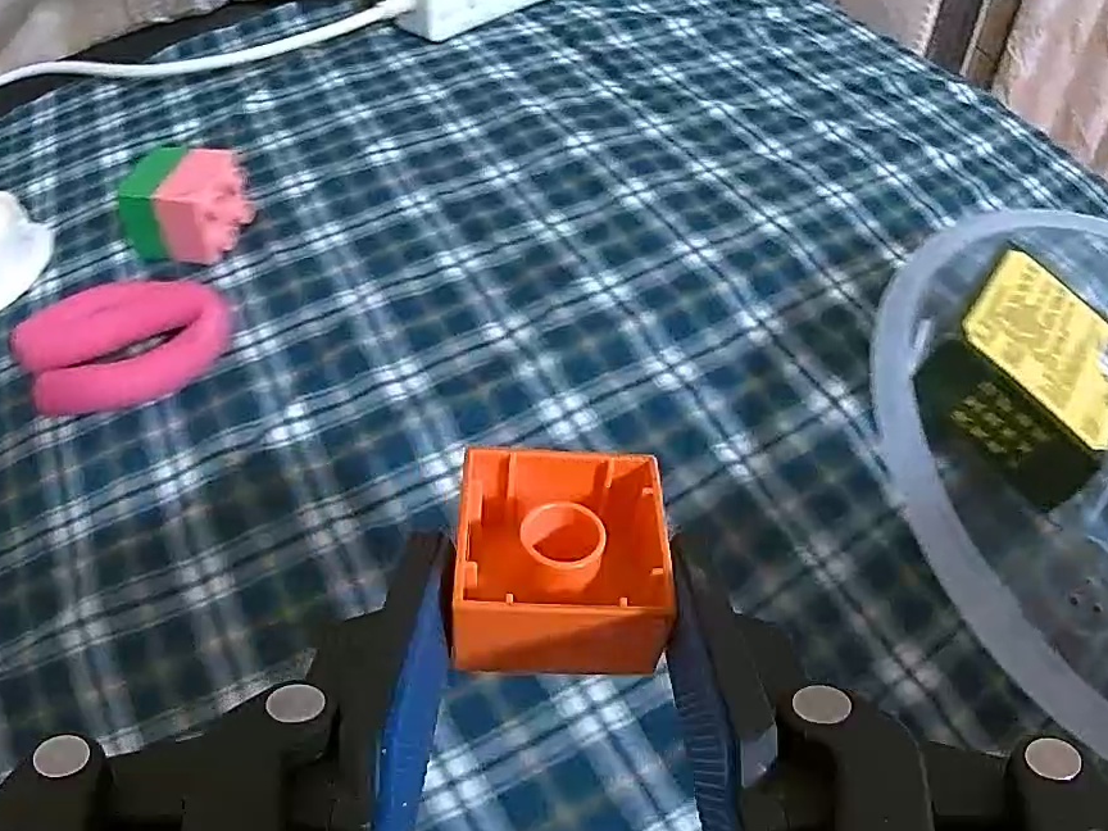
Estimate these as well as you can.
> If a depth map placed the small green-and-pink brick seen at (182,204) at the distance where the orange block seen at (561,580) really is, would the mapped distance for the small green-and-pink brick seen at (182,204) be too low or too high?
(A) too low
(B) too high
A
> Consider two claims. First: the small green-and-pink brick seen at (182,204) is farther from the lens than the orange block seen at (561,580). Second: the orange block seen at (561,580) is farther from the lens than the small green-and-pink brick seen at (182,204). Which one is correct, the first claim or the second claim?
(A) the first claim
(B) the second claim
A
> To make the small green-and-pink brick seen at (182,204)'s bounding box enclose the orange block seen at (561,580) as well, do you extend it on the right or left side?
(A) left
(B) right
B
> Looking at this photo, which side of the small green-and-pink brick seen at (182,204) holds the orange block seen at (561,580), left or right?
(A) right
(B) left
A
